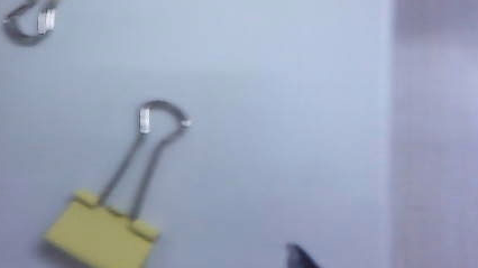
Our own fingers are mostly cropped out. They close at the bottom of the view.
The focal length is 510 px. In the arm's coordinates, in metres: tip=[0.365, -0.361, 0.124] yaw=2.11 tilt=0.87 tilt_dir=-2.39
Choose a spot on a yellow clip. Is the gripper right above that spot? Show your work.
Yellow clip: at (106, 238)
Going straight down, the gripper lands at: (178, 260)
Error right in the image ~ -0.018 m
Error up in the image ~ 0.005 m
Image right, in the arm's axes = (cos(yaw), sin(yaw)) = (cos(2.11), sin(2.11)) = (-0.513, 0.858)
Image up, in the arm's axes = (-sin(yaw), cos(yaw)) = (-0.858, -0.513)
Move = error right * image right + error up * image up = -0.018 * (-0.513, 0.858) + 0.005 * (-0.858, -0.513) = (0.005, -0.018) m
Target = tip + move = (0.365, -0.361) + (0.005, -0.018) = (0.370, -0.379) m
Length of the move = sqrt(0.005**2 + (-0.018)**2) = 0.019 m
Lined up (within 0.02 m)? 0.019 < 0.02, so yes
